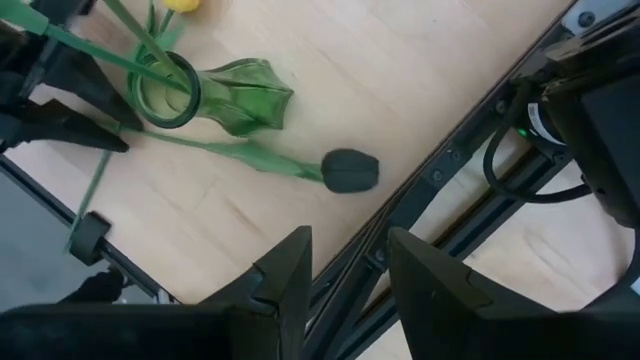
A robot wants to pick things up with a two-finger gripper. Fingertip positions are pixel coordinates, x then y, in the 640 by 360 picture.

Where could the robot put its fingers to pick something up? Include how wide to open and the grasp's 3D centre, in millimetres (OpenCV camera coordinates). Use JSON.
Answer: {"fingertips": [[311, 173], [390, 168]], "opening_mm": 68, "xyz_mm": [24, -10, 276]}

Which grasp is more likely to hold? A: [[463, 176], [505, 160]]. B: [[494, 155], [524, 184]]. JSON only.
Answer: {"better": "A", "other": "too_narrow"}

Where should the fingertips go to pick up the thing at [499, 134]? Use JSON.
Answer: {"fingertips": [[483, 199], [513, 168]]}

